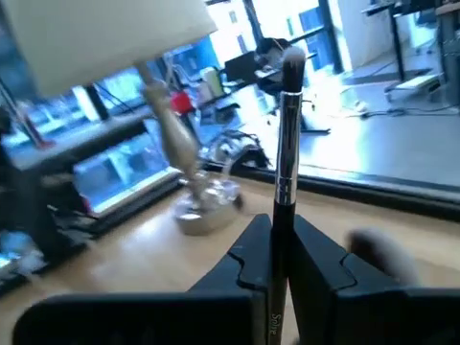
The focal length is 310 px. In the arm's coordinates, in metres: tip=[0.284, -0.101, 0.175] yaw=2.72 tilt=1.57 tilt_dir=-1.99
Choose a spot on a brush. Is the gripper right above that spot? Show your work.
Brush: pixel (284, 195)
Spot straight below the gripper: below the image
Gap right in the image ≈ 0.005 m
Gap up in the image ≈ -0.014 m (as if seen from straight overhead; perspective puts the point's pixel above the landing spot)
Image right, in the arm's axes = (cos(yaw), sin(yaw)) = (cos(2.72), sin(2.72)) = (-0.912, 0.409)
Image up, in the arm's axes = (-sin(yaw), cos(yaw)) = (-0.409, -0.912)
Move = gap right × image right + gap up × image up = 0.005 × (-0.912, 0.409) + (-0.014) × (-0.409, -0.912) = (0.001, 0.015) m
Goal = tip + move = (0.284, -0.101) + (0.001, 0.015) = (0.285, -0.086) m
Distance to move = √(0.001² + 0.015²) = 0.015 m
Lined up (within 0.02 m)? 0.015 < 0.02, so yes
